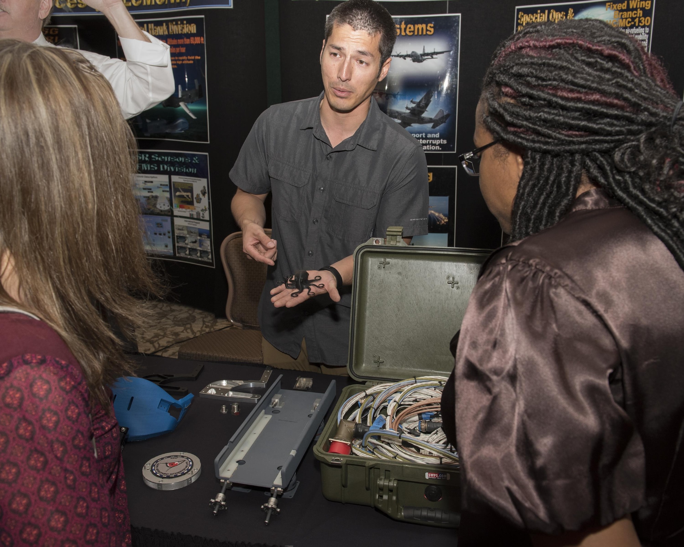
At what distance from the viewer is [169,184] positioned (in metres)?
4.13

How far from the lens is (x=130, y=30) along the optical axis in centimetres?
248

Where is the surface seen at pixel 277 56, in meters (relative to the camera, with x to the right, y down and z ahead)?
(-0.42, -1.41, 3.46)

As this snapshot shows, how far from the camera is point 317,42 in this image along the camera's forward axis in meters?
3.32

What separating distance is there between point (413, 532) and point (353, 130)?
65.2 inches

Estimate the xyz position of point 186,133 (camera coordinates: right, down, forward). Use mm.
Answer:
(-1144, -1031, 3932)

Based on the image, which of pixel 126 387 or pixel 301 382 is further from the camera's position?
pixel 301 382

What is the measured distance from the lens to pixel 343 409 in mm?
1617

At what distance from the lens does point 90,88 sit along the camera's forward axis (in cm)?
85

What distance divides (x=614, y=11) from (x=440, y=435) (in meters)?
2.51

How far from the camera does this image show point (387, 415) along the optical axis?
1598 millimetres

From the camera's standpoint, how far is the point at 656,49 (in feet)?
9.12

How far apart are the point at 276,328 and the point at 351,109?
1.01 metres

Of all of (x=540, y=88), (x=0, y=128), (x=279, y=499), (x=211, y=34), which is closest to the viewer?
(x=0, y=128)

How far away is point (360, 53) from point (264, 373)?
133 centimetres

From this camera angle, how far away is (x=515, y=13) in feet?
9.71

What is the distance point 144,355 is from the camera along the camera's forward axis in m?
2.15

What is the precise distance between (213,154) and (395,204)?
2026 mm

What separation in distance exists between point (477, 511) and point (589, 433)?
21 centimetres

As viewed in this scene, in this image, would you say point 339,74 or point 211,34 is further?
point 211,34

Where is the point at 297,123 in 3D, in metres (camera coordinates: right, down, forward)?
(-0.20, -0.67, 2.40)

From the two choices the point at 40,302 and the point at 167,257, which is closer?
the point at 40,302

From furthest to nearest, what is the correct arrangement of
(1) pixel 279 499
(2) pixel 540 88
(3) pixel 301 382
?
(3) pixel 301 382 → (1) pixel 279 499 → (2) pixel 540 88
